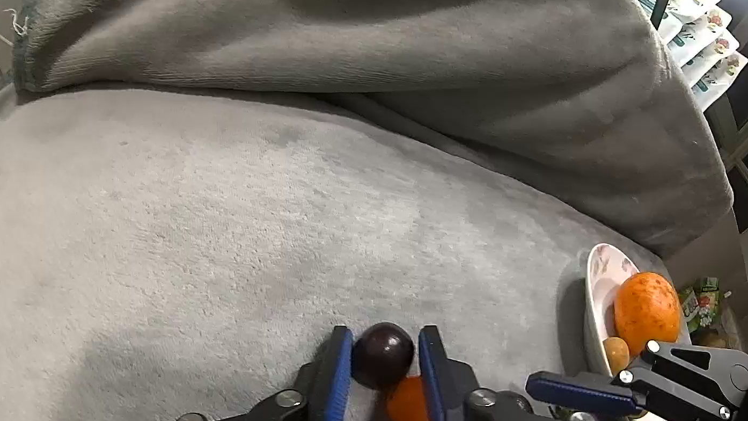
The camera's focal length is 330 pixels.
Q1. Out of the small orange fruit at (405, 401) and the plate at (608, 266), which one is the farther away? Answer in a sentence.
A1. For the small orange fruit at (405, 401) versus the plate at (608, 266), the deeper object is the plate.

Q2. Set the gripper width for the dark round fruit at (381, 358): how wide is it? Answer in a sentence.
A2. A gripper closing on the dark round fruit at (381, 358) needs an opening of about 22 millimetres.

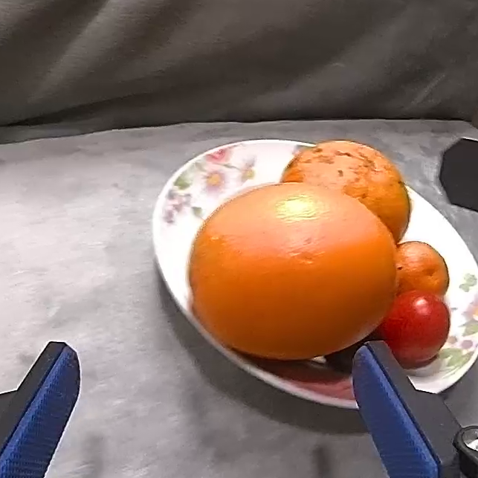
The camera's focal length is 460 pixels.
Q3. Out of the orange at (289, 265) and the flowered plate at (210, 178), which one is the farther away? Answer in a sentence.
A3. For the orange at (289, 265) versus the flowered plate at (210, 178), the deeper object is the flowered plate.

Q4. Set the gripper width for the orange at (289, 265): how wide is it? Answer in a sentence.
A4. A gripper closing on the orange at (289, 265) needs an opening of about 72 millimetres.

